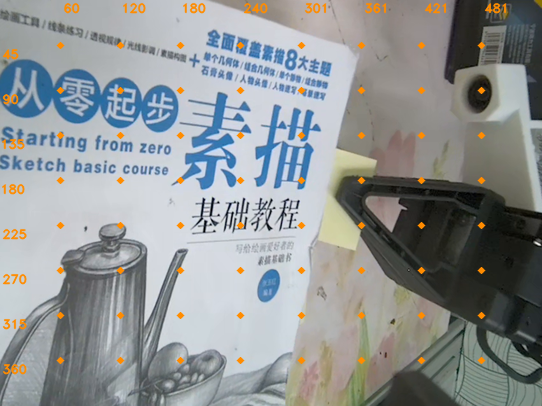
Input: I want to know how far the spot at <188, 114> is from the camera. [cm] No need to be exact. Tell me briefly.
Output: 18 centimeters.
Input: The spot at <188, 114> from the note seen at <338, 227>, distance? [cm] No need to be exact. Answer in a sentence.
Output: I get 12 centimeters.
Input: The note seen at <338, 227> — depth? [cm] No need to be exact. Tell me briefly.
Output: About 27 centimeters.
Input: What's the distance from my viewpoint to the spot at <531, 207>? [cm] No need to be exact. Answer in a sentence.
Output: It's about 28 centimeters away.
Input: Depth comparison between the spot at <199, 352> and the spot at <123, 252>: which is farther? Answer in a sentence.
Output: The spot at <199, 352>, it's more distant.
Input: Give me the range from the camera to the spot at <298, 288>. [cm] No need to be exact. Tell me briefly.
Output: Maybe 27 centimeters.
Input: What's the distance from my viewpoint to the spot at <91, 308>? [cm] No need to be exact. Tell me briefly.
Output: 17 centimeters.
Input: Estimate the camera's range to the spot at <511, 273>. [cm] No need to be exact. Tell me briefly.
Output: Somewhere near 26 centimeters.
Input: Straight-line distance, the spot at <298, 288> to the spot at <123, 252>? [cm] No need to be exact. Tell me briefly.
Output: Estimated: 12 centimeters.
